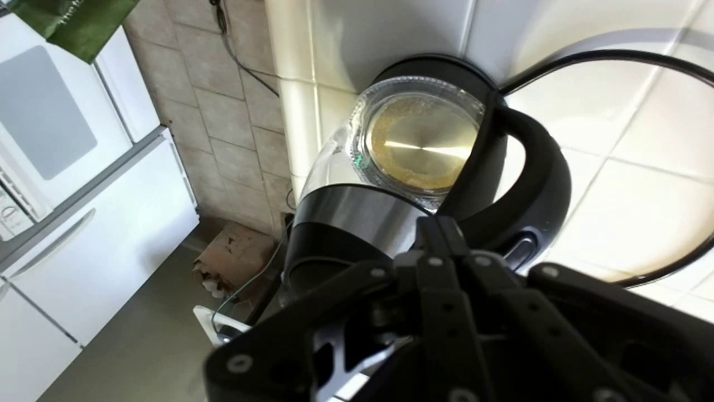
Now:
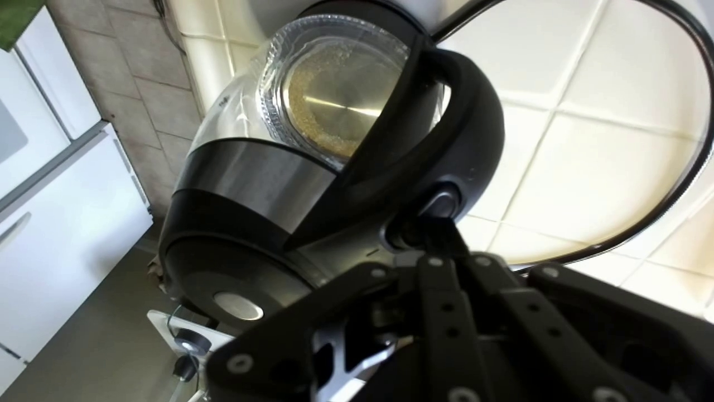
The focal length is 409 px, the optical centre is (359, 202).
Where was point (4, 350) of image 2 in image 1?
[63, 334]
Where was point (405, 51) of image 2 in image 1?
[480, 107]
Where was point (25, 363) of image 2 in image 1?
[81, 347]
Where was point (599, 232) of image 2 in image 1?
[644, 265]
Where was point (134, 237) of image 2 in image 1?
[181, 235]
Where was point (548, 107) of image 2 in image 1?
[601, 153]
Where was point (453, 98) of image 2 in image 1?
[530, 160]
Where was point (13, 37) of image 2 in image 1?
[94, 51]
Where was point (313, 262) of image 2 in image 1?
hidden
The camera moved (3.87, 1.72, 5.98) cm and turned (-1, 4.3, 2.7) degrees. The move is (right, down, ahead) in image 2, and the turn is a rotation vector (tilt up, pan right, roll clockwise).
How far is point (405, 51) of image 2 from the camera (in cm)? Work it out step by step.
In image 1: (480, 107)
Lens distortion: small
Corrected for the turn = (480, 107) rotated by (1, -4.3, -2.7) degrees = (443, 96)
Disparity in y = 96 - 51 = 45 px
Pixels from centre = 96 - 202 = -106 px
Depth = (focal length * move down - pixels from centre * move ahead) / disparity = (409 * 1.72 - (-106) * 5.98) / 45 = (703.48 - (-633.88)) / 45 = 1337.36 / 45 = 29.7 cm
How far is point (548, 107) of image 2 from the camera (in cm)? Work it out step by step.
In image 1: (601, 153)
Lens distortion: small
Corrected for the turn = (601, 153) rotated by (1, -4.3, -2.7) degrees = (559, 138)
Disparity in y = 138 - 107 = 31 px
Pixels from centre = 138 - 202 = -64 px
Depth = (focal length * move down - pixels from centre * move ahead) / disparity = (409 * 1.72 - (-64) * 5.98) / 31 = (703.48 - (-382.72)) / 31 = 1086.2 / 31 = 35.0 cm
